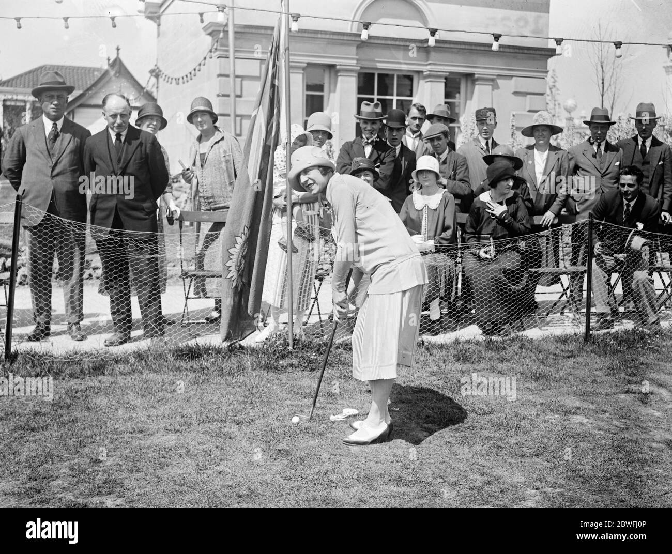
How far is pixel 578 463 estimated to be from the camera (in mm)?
4953

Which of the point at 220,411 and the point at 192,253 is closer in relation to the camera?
the point at 220,411

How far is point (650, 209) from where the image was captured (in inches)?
354

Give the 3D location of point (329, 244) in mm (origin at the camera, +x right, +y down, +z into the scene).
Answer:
(-73, -337, 8570)

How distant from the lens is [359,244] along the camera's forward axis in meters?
5.17

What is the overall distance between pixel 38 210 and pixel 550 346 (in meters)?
4.93

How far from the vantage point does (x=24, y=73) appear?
20344 mm

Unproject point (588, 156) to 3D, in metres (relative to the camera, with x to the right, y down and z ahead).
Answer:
(2.94, -1.40, 9.57)

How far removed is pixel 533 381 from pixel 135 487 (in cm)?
358

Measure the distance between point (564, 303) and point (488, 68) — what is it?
861 cm

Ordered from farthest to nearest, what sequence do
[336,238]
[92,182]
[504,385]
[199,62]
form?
[199,62] > [92,182] > [504,385] > [336,238]

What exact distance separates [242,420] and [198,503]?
142cm

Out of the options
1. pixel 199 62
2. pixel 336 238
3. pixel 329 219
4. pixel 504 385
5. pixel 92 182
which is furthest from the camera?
pixel 199 62

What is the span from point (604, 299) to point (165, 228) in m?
7.60

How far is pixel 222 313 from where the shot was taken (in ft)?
24.3

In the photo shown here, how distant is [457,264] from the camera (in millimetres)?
8453

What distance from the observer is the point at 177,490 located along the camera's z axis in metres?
4.47

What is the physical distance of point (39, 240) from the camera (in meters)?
7.84

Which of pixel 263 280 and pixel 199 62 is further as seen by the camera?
pixel 199 62

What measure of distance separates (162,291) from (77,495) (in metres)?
4.35

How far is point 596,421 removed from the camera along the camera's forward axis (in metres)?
5.81

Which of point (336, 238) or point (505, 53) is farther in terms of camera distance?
point (505, 53)

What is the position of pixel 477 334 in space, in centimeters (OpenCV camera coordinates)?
(144, 58, 835)
